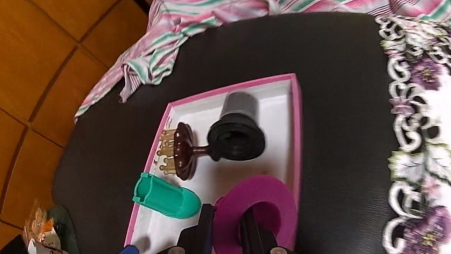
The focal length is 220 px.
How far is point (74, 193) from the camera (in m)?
0.43
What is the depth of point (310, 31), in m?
0.28
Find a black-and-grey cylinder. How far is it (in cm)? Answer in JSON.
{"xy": [237, 130], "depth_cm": 20.1}
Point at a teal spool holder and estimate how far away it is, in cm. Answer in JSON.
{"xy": [167, 196], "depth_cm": 22.3}
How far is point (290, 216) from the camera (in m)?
0.12
